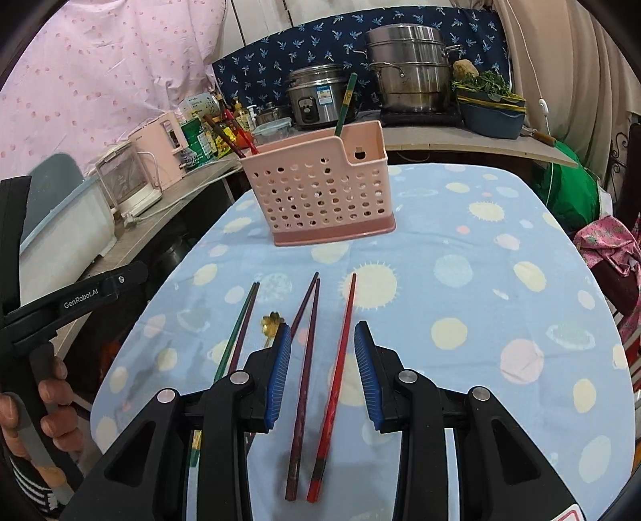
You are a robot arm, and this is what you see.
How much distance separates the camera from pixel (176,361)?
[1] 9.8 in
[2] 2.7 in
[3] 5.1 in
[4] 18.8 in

1

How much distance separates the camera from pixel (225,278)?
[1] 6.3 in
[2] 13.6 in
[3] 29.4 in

2

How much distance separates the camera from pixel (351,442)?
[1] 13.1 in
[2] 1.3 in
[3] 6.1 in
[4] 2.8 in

3

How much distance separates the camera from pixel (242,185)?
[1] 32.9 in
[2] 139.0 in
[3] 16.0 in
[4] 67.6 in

1

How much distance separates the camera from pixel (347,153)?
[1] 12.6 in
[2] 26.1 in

1

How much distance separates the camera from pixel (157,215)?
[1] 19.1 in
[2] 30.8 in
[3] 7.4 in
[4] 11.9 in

1

